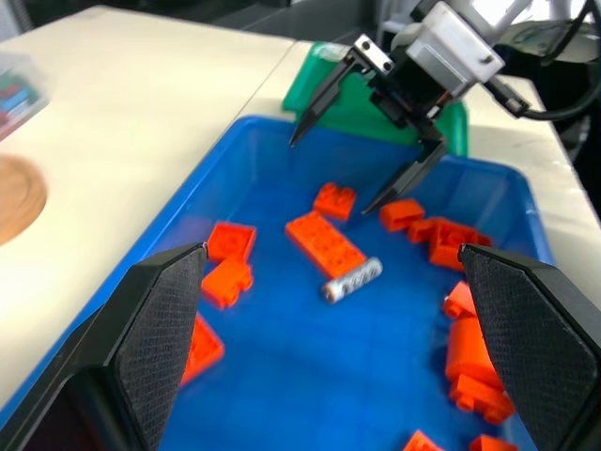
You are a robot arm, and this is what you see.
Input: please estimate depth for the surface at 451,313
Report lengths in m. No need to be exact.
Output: It's roughly 0.25 m from the lens.
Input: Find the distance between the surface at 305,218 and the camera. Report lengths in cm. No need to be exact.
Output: Around 30 cm.
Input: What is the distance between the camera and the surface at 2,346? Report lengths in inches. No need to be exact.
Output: Approximately 9 in.
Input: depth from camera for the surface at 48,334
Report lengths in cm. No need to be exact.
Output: It's 23 cm away.
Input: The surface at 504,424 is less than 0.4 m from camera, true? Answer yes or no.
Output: yes
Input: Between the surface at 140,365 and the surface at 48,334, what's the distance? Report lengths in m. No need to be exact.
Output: Estimated: 0.22 m.
